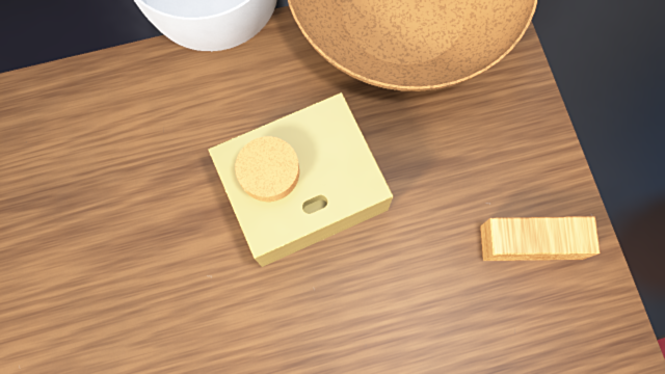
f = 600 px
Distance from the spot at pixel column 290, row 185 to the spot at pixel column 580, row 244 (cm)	18cm
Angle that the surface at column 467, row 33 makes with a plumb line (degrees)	55°
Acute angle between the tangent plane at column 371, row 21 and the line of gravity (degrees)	90°
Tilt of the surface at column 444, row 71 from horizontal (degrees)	41°
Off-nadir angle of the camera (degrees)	15°
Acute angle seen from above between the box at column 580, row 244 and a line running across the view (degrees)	1°
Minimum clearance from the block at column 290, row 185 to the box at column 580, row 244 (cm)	6cm
